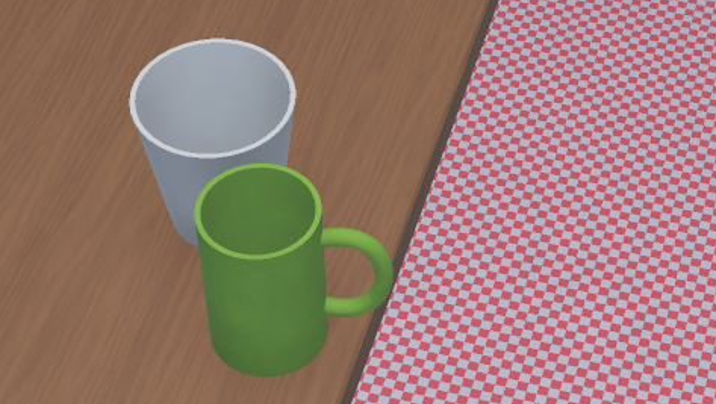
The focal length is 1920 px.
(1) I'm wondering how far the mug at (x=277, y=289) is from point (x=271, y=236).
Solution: distance from point (x=271, y=236) to the mug at (x=277, y=289) is roughly 6.8 cm
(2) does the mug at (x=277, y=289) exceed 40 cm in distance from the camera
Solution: yes
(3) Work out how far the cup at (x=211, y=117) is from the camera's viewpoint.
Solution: The cup at (x=211, y=117) sits 111.7 cm from the camera.
